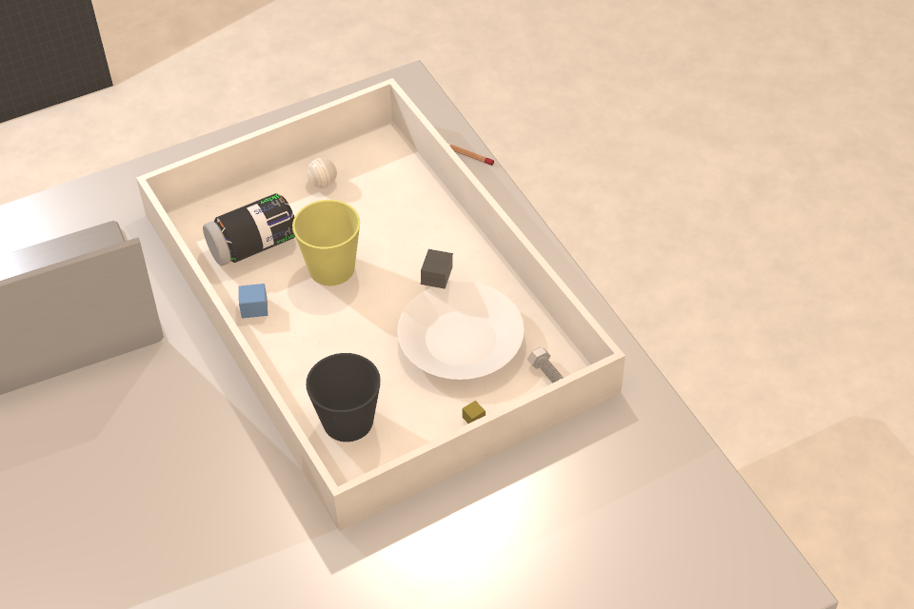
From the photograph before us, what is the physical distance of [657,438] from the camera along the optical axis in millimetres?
1807

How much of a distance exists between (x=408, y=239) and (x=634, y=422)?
424 mm

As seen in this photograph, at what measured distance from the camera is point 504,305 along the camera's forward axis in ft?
6.306

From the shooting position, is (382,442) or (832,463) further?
(832,463)

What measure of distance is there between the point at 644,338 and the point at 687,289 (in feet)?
0.503

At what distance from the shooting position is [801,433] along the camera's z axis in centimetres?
262.9

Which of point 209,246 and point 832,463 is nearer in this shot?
point 209,246

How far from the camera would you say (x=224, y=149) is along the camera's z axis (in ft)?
6.717

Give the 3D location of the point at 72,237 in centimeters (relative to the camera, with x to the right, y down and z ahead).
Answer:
(-53.1, -9.3, 202.7)

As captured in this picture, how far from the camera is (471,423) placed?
5.687ft

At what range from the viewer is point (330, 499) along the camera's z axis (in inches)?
66.70

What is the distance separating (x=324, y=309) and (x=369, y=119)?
0.352 meters

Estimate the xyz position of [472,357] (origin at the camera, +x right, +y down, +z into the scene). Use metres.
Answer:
(0.020, 0.068, 1.885)

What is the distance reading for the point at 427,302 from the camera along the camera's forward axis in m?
1.931

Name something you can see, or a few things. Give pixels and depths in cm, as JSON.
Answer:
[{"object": "bolt", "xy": [544, 363], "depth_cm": 185.8}, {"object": "cup", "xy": [345, 392], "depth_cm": 183.3}]

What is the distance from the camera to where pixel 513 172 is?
307.1 cm

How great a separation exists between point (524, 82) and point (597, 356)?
59.57 inches
